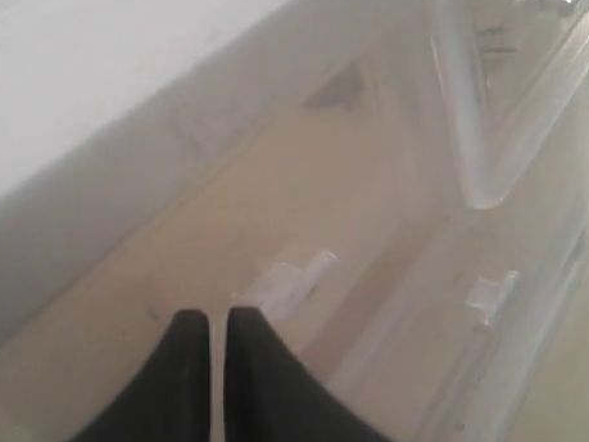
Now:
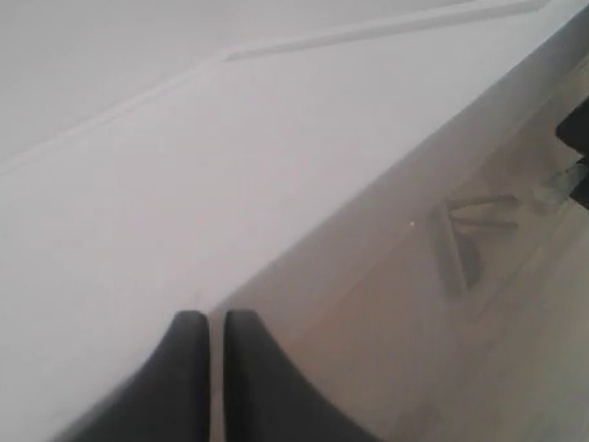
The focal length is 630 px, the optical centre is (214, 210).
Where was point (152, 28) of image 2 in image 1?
out of view
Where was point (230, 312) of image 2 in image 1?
on the gripper
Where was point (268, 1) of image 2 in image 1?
out of view
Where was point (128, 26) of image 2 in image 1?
out of view
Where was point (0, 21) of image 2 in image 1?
out of view
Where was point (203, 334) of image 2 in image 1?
on the gripper
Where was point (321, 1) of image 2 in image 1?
out of view
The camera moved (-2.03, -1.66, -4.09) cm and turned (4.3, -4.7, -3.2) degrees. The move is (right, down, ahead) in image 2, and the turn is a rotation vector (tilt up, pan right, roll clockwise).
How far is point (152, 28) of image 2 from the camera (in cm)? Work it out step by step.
Same point in image 1: out of view, so can't triangulate
Depth by eye ≈ 38.6 cm
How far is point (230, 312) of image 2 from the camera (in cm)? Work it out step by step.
Same point in image 1: it moves with the camera, so can't triangulate
Depth by eye ≈ 11.1 cm
